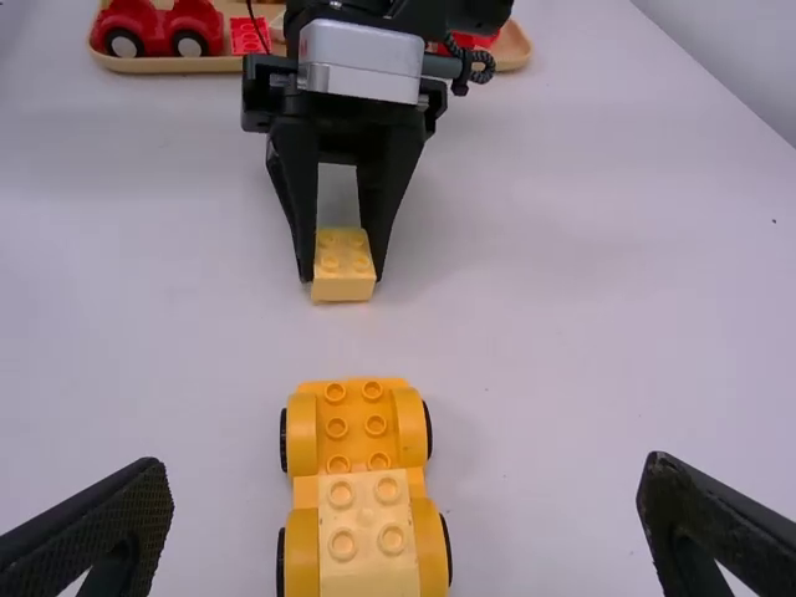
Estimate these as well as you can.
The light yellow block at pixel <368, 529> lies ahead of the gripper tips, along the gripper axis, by 4 cm.
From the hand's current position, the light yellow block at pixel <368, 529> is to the left.
